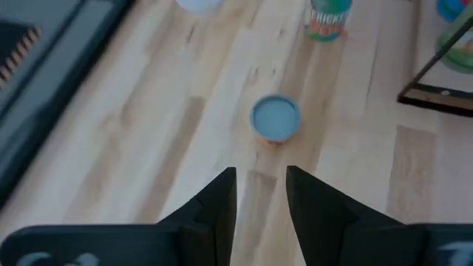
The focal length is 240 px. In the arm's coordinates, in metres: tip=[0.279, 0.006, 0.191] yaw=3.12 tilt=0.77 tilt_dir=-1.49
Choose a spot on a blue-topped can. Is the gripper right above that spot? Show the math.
Blue-topped can: at (276, 117)
Where the gripper would land: (263, 216)
Offset right in the image: about 0.021 m
Offset up in the image: about 0.119 m
Image right, in the arm's axes = (cos(yaw), sin(yaw)) = (cos(3.12), sin(3.12)) = (-1.000, 0.022)
Image up, in the arm's axes = (-sin(yaw), cos(yaw)) = (-0.022, -1.000)
Move = offset right * image right + offset up * image up = 0.021 * (-1.000, 0.022) + 0.119 * (-0.022, -1.000) = (-0.024, -0.119) m
Goal = tip + move = (0.279, 0.006) + (-0.024, -0.119) = (0.255, -0.113) m
Distance to move = sqrt((-0.024)^2 + (-0.119)^2) = 0.121 m
Lined up (within 0.02 m)? 0.121 >= 0.02, so no
